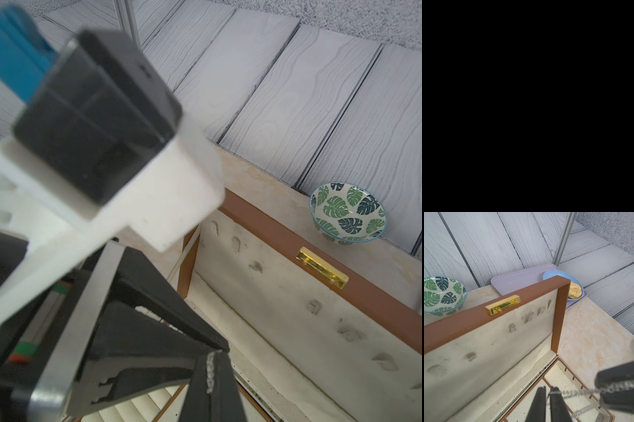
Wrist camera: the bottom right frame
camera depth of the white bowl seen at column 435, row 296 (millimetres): 319
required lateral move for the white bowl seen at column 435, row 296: left
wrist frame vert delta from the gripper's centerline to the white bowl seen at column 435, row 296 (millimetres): up by 6
